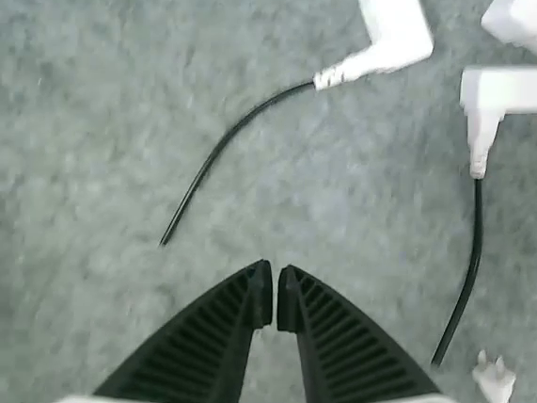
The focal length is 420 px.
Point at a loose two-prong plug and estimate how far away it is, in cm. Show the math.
Location: (492, 381)
Opposite edges: (483, 396), (514, 380)
Apparent size = √((514 - 483)² + (396 - 380)²) = 35 px
Actual size ≈ 2.3 cm
Distance from the camera = focal length × actual size / apparent size = 420 × 2.3 / 35 = 27.6 cm
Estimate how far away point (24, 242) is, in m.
0.239
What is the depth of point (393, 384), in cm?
8.4
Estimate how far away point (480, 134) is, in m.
0.235
